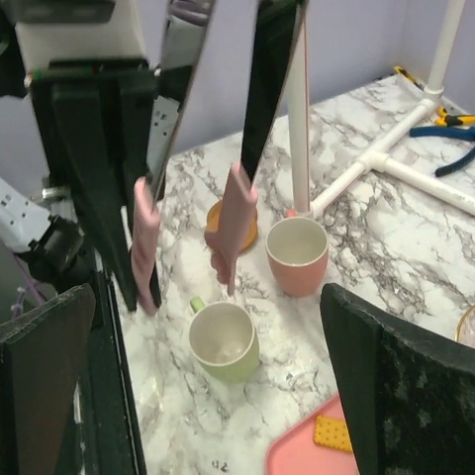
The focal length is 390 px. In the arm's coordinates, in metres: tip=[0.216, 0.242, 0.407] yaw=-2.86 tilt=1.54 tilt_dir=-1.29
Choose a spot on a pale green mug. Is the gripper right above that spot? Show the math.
Pale green mug: at (223, 335)
Where the gripper would land: (274, 463)
Offset right in the picture ≈ -0.054 m
Offset up in the picture ≈ 0.151 m
Picture right, in the arm's axes = (cos(yaw), sin(yaw)) = (cos(-2.86), sin(-2.86)) = (-0.961, -0.278)
Picture up, in the arm's axes = (-sin(yaw), cos(yaw)) = (0.278, -0.961)
Move = offset right × picture right + offset up × picture up = -0.054 × (-0.961, -0.278) + 0.151 × (0.278, -0.961) = (0.094, -0.130) m
Goal = tip + move = (0.216, 0.242) + (0.094, -0.130) = (0.310, 0.112) m
Distance to move = √(0.094² + (-0.130)²) = 0.160 m
Lined up (within 0.02 m)? 0.160 ≥ 0.02, so no
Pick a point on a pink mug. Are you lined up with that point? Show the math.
Pink mug: at (298, 239)
Where the gripper would land: (274, 463)
Offset right in the picture ≈ 0.063 m
Offset up in the picture ≈ 0.271 m
Picture right, in the arm's axes = (cos(yaw), sin(yaw)) = (cos(-2.86), sin(-2.86)) = (-0.961, -0.278)
Picture up, in the arm's axes = (-sin(yaw), cos(yaw)) = (0.278, -0.961)
Move = offset right × picture right + offset up × picture up = 0.063 × (-0.961, -0.278) + 0.271 × (0.278, -0.961) = (0.015, -0.278) m
Goal = tip + move = (0.216, 0.242) + (0.015, -0.278) = (0.231, -0.036) m
Distance to move = √(0.015² + (-0.278)²) = 0.278 m
Lined up (within 0.02 m)? 0.278 ≥ 0.02, so no
